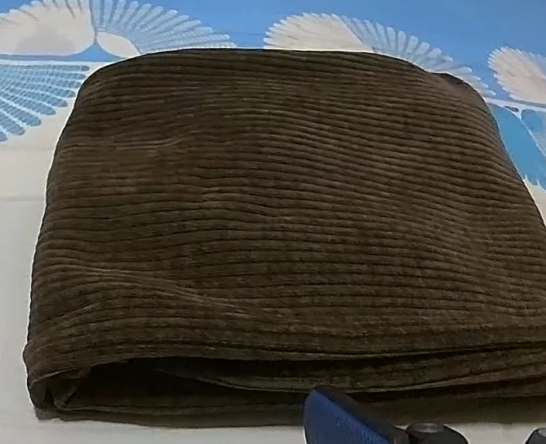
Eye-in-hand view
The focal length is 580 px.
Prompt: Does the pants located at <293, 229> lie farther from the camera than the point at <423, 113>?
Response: nope

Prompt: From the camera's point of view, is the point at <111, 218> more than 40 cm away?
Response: nope

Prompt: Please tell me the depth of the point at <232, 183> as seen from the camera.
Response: About 31.9 cm.

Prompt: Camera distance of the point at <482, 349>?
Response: Depth: 28.6 cm.

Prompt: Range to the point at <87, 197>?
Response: It's about 30.2 cm away.

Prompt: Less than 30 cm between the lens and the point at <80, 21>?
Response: nope

